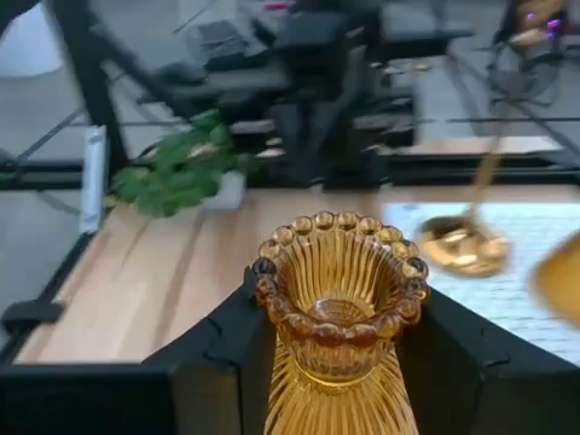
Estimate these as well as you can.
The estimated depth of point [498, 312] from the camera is 24.0 cm.
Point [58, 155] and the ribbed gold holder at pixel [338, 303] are 69.4 cm apart.
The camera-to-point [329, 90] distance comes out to 31.3 cm.
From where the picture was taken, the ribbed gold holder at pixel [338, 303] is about 10.3 cm away.
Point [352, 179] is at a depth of 59.6 cm.
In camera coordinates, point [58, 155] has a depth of 65.7 cm.
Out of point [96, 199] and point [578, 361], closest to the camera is point [578, 361].
